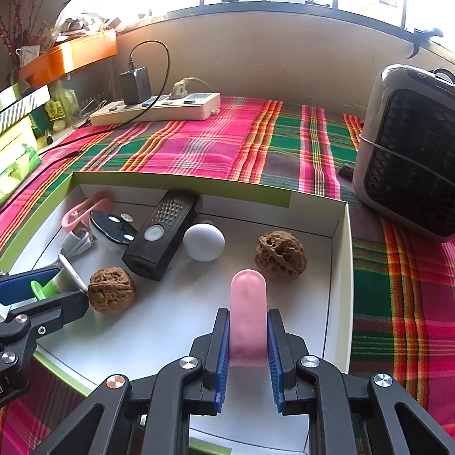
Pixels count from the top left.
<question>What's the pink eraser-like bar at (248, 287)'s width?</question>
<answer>0.017 m</answer>
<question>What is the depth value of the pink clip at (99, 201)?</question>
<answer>0.176 m</answer>
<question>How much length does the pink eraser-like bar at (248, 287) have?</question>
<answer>0.047 m</answer>
